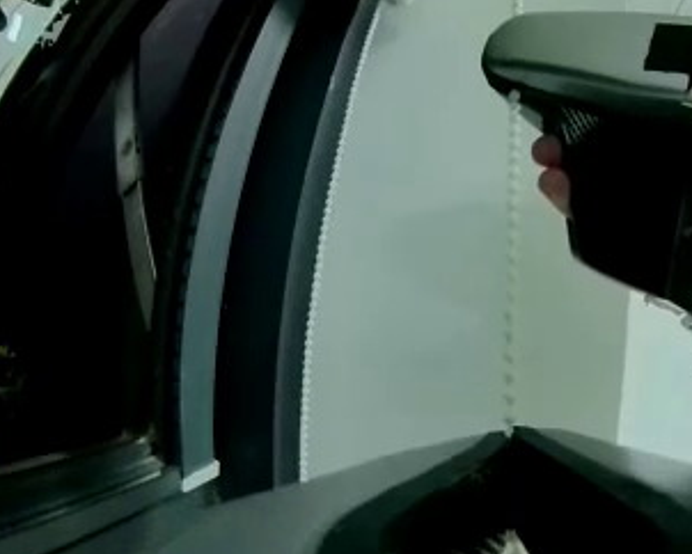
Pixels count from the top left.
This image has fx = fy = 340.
* **camera depth of pixel (622, 62) (inches):** 2.7
* **camera depth of pixel (480, 198) (inches):** 8.8
* **camera depth of pixel (564, 454) (inches):** 2.9
* **camera depth of pixel (241, 42) (inches):** 9.3
